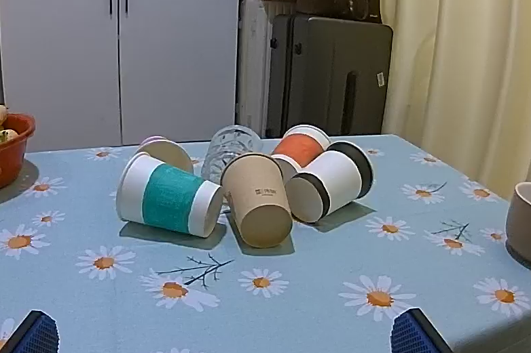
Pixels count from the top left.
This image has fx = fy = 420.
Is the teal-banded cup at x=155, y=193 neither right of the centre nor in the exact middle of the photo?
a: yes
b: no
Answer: a
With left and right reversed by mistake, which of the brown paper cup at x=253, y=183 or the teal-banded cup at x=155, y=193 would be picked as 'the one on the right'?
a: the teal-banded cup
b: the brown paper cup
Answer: a
